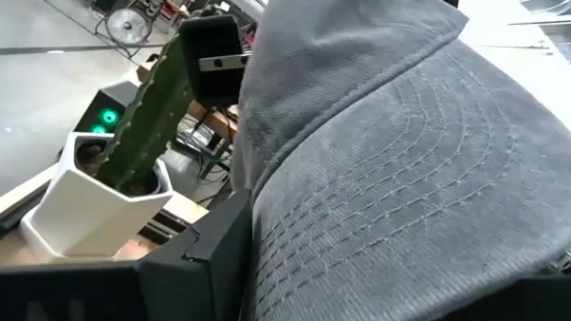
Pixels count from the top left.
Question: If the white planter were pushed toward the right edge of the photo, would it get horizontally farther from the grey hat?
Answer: no

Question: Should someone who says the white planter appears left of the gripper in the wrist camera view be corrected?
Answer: no

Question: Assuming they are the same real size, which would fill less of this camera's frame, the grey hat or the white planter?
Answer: the white planter

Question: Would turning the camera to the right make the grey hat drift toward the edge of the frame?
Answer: no

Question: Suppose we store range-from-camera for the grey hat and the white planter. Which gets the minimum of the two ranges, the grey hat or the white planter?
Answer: the grey hat

